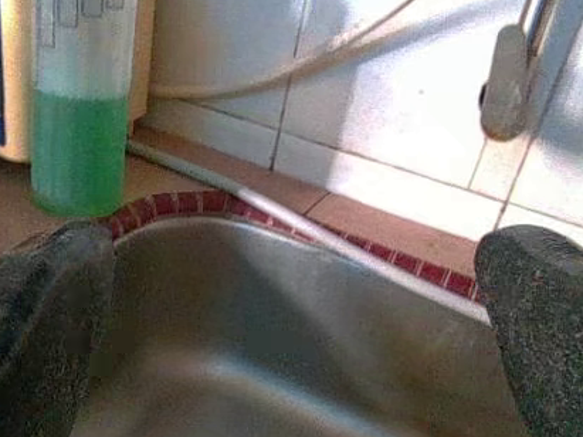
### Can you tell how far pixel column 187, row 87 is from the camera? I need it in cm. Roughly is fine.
About 50 centimeters

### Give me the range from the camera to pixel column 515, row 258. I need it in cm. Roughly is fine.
About 9 centimeters

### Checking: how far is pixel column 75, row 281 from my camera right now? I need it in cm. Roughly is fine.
About 8 centimeters

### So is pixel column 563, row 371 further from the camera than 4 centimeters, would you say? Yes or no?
Yes

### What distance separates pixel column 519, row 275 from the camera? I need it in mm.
About 90 millimeters

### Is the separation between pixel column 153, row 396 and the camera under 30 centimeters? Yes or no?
No

